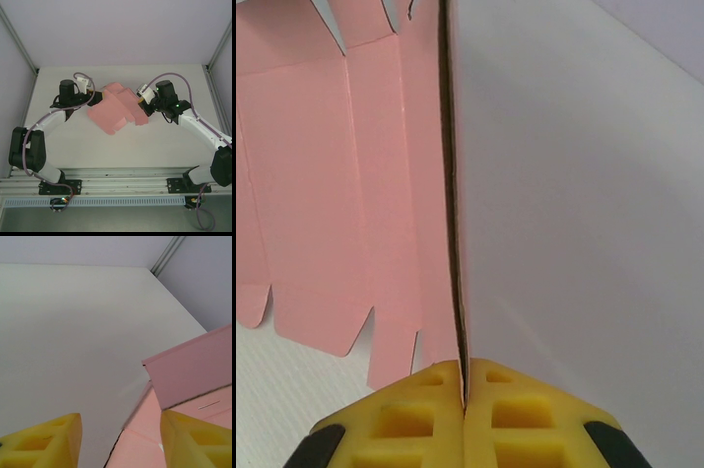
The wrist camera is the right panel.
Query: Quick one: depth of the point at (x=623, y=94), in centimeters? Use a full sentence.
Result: The point at (x=623, y=94) lies at roughly 42.1 centimeters from the camera.
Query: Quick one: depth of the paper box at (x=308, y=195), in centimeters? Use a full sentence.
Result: The paper box at (x=308, y=195) lies at roughly 17.9 centimeters from the camera.
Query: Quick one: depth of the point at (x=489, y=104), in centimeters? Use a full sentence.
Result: The point at (x=489, y=104) lies at roughly 39.0 centimeters from the camera.
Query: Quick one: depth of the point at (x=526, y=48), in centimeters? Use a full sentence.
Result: The point at (x=526, y=48) lies at roughly 43.6 centimeters from the camera.
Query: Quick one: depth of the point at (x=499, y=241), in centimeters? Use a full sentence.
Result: The point at (x=499, y=241) lies at roughly 32.3 centimeters from the camera.
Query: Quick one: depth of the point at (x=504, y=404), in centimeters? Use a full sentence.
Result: The point at (x=504, y=404) lies at roughly 7.2 centimeters from the camera.
